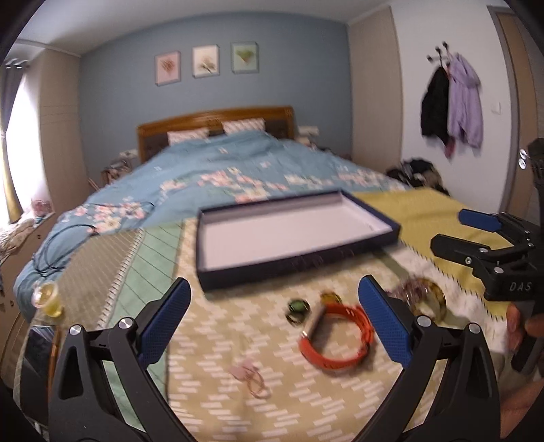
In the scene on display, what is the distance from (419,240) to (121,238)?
0.55 meters

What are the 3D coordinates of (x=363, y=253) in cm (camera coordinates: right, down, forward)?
(12.7, 4.9, 27.7)

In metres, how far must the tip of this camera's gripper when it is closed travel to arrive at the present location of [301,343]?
0.07

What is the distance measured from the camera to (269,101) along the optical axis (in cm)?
214.8

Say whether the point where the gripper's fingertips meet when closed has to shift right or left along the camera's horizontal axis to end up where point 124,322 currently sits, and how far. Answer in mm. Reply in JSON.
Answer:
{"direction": "left", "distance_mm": 58}

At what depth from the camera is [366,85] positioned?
1.95 meters

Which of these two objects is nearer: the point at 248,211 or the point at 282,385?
the point at 282,385

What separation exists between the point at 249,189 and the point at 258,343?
598 millimetres

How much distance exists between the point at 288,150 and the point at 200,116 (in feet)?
3.65

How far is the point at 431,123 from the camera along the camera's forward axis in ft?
3.85

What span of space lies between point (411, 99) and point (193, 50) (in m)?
2.37

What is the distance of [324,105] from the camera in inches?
90.22

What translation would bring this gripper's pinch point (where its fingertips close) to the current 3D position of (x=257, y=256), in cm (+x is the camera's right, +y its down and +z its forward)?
(-2.3, 1.6, 15.3)

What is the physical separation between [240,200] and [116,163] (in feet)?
7.70

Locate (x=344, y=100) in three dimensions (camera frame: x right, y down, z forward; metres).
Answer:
(0.907, -1.546, 2.303)

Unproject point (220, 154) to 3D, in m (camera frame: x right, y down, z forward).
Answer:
(-0.412, -0.495, 1.522)

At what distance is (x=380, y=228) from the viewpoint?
330mm

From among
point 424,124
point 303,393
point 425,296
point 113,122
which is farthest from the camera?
point 113,122

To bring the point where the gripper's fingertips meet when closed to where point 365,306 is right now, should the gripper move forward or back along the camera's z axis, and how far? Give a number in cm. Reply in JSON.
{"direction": "back", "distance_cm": 3.4}

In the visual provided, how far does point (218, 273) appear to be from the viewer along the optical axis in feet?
0.72

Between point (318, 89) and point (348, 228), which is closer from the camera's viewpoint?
point (348, 228)

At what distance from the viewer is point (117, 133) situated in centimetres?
182.7

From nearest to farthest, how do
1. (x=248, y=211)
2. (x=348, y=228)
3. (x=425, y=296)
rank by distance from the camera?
(x=425, y=296)
(x=348, y=228)
(x=248, y=211)

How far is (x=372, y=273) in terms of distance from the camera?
23.9cm

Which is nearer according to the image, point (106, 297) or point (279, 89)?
point (106, 297)

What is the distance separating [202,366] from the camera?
0.453ft

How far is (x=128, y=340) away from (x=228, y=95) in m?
2.47
